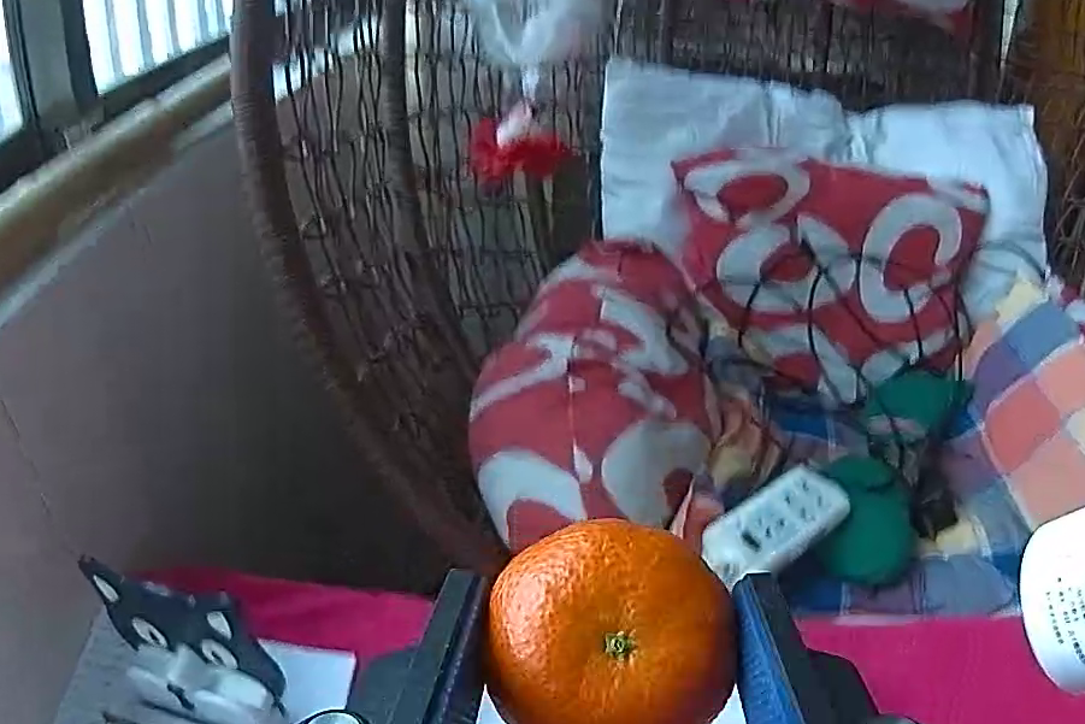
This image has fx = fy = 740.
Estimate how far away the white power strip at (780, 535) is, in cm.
55.3
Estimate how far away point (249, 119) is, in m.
0.352
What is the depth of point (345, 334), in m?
0.456
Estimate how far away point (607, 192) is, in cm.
80.6
